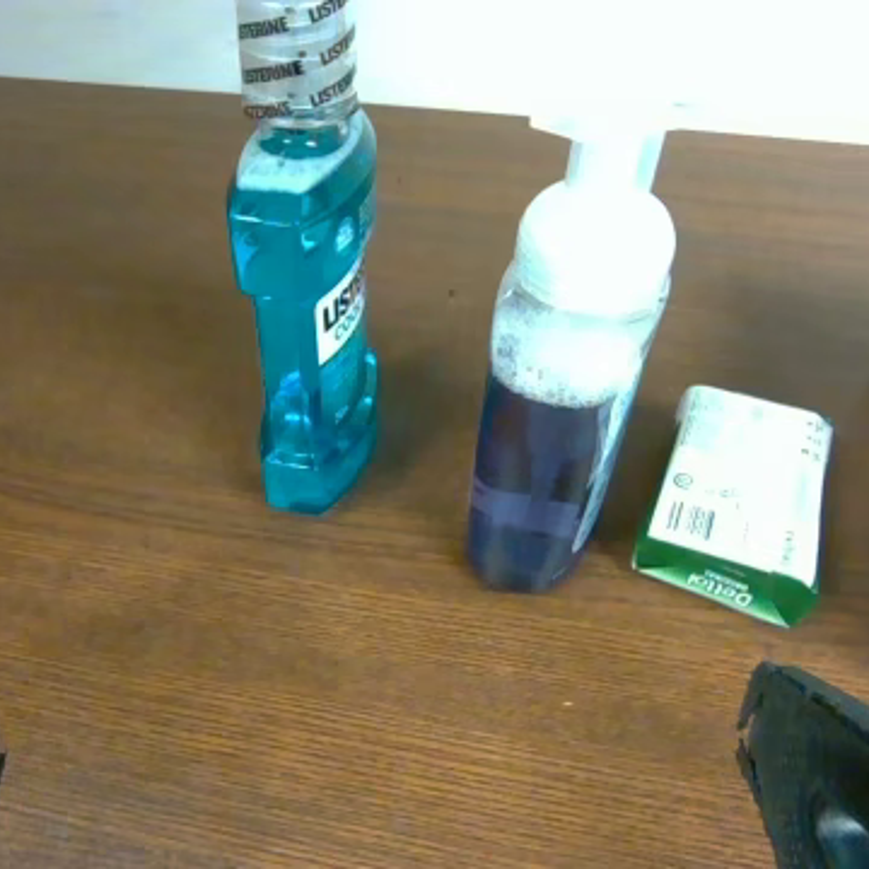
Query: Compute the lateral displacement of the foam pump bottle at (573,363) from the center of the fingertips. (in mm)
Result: 51 mm to the right
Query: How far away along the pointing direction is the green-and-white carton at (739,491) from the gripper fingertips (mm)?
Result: 164 mm
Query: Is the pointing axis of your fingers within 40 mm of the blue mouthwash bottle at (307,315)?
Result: yes
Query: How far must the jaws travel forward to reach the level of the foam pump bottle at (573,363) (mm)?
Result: 122 mm
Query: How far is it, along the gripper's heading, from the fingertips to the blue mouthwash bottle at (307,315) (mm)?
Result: 158 mm
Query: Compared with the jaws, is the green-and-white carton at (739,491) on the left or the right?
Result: right
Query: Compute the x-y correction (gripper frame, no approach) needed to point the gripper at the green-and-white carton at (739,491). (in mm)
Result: 125 mm to the right / 64 mm down
